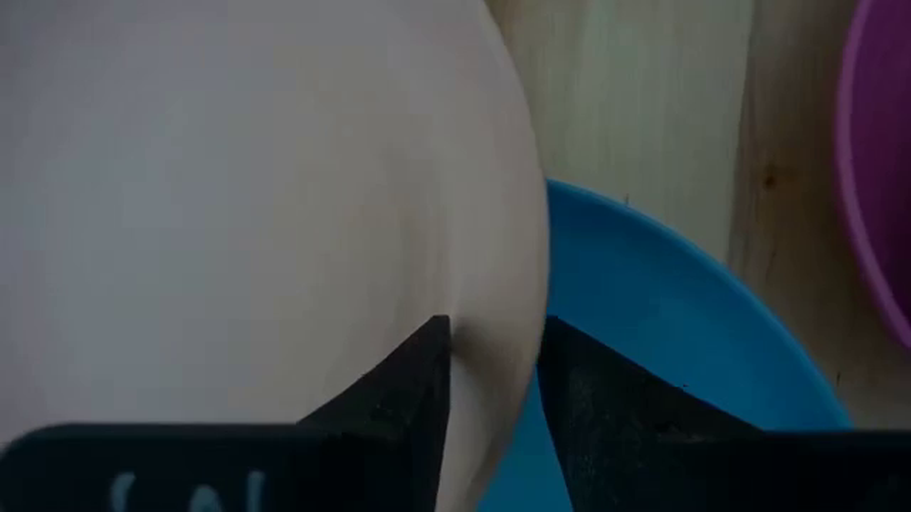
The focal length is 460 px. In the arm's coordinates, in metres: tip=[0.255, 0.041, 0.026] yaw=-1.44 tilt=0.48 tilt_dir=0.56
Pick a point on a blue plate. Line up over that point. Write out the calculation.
Blue plate: at (669, 327)
Spot straight below the gripper: (501, 340)
Offset right in the image: about 0.044 m
Offset up in the image: about 0.001 m
Image right, in the arm's axes = (cos(yaw), sin(yaw)) = (cos(-1.44), sin(-1.44)) = (0.130, -0.991)
Image up, in the arm's axes = (-sin(yaw), cos(yaw)) = (0.991, 0.130)
Move = offset right * image right + offset up * image up = 0.044 * (0.130, -0.991) + 0.001 * (0.991, 0.130) = (0.007, -0.043) m
Goal = tip + move = (0.255, 0.041) + (0.007, -0.043) = (0.262, -0.002) m
Distance to move = sqrt(0.007^2 + (-0.043)^2) = 0.044 m
Lined up already (within 0.02 m)? 0.044 >= 0.02, so no
